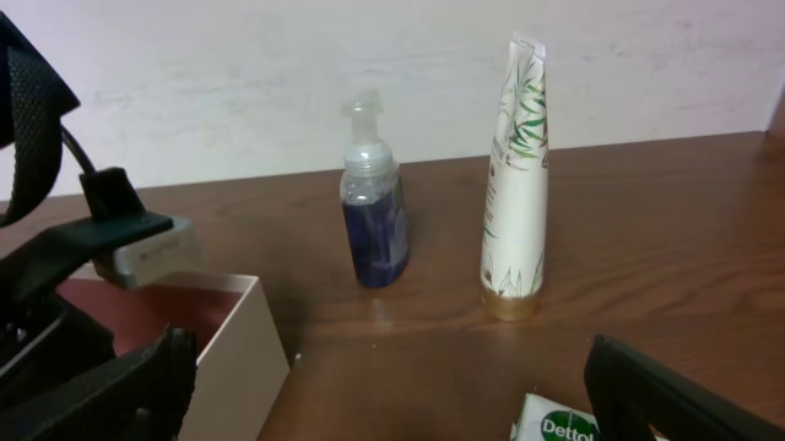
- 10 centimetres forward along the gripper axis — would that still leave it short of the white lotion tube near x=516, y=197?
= Yes.
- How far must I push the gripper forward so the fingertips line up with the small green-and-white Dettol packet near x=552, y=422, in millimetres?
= 80
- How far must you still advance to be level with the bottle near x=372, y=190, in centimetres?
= 23.5
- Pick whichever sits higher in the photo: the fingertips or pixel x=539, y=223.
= Pixel x=539, y=223.
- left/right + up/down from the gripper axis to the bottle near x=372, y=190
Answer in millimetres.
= 15 left, 43 down
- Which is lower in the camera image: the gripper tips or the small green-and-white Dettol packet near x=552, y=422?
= The small green-and-white Dettol packet near x=552, y=422.
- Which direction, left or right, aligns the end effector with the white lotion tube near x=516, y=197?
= right
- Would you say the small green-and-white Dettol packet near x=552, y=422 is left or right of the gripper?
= right
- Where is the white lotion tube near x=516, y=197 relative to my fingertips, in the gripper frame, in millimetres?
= 84 right, 26 down, 176 forward
